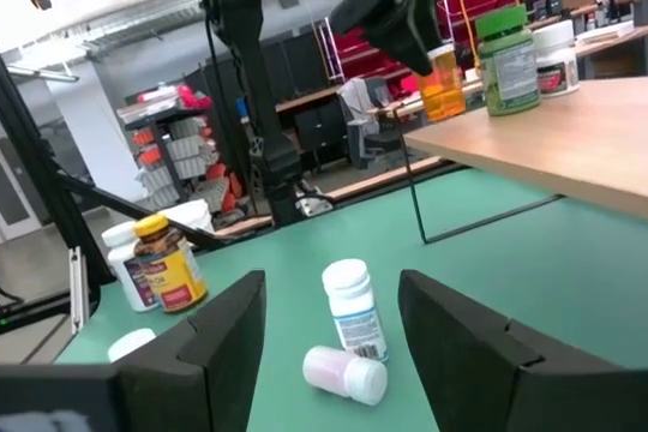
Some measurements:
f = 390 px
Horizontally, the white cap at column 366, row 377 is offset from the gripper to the right.
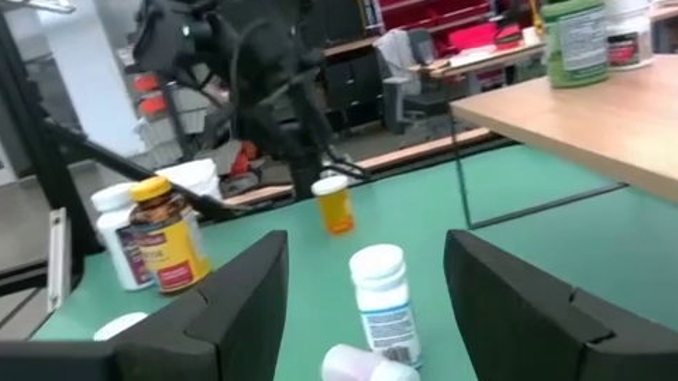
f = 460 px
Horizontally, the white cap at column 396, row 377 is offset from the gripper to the right.
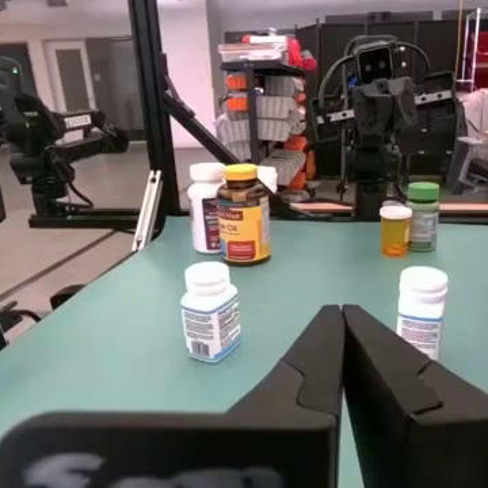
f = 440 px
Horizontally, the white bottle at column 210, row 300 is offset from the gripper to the left.
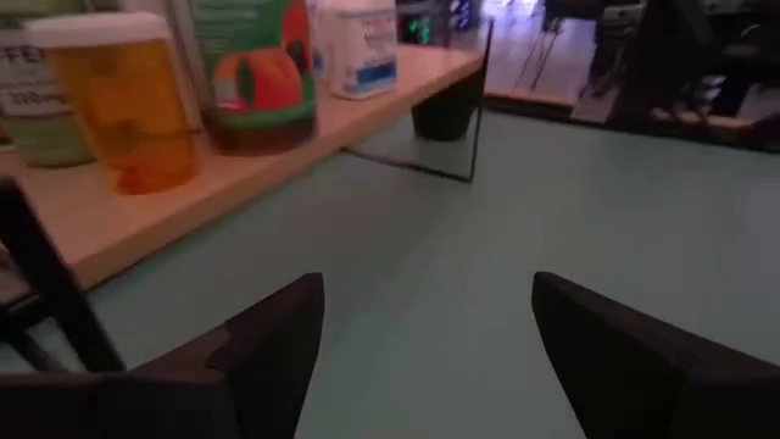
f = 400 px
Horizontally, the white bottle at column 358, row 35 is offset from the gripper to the left.
